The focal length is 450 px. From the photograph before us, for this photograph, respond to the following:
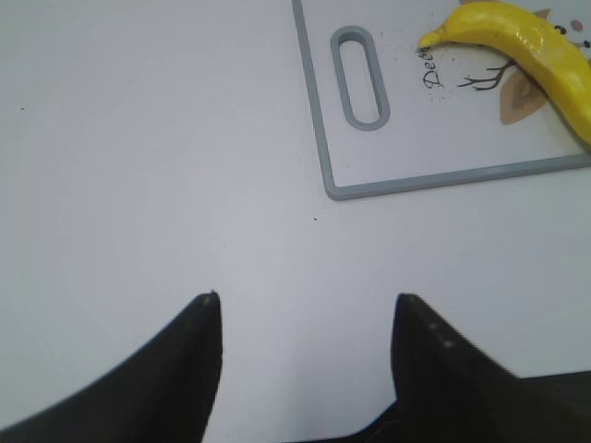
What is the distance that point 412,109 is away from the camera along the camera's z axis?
0.398 meters

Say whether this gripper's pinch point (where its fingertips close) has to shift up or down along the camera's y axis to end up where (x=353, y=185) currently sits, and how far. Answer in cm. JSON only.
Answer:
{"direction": "up", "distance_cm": 5.1}

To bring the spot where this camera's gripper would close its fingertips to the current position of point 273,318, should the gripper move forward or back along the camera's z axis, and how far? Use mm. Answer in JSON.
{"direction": "forward", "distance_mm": 222}

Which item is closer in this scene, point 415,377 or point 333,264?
point 415,377

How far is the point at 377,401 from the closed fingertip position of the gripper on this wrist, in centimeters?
23.2

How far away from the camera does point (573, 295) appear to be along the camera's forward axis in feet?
1.133

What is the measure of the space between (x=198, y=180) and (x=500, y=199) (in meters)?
0.252

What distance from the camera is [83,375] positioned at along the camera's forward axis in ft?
1.084

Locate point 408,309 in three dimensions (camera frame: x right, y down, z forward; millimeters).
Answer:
(26, 24, 106)

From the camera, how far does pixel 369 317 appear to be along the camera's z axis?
0.341 m

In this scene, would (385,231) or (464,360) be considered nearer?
(464,360)

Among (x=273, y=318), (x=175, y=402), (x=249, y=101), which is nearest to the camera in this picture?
(x=175, y=402)

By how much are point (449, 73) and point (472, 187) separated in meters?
0.109

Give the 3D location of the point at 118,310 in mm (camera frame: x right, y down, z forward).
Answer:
(-136, 77, 346)

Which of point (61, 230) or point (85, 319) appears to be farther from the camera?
point (61, 230)

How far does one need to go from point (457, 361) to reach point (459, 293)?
0.924 ft

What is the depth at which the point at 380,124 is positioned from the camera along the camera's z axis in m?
0.391

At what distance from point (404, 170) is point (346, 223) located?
6.7 cm

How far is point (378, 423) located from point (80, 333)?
0.226 m

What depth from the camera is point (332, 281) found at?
0.352 m

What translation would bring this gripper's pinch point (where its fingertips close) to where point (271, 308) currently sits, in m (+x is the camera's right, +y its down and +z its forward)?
(-0.022, 0.044, 0.225)

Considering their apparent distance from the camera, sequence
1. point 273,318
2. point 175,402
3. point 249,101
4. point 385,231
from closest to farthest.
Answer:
point 175,402 < point 273,318 < point 385,231 < point 249,101

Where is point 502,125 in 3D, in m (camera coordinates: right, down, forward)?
(0.175, -0.071, 0.390)

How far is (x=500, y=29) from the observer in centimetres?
39.0

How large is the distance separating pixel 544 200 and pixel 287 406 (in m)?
0.260

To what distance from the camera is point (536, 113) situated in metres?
0.394

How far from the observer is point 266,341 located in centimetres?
33.6
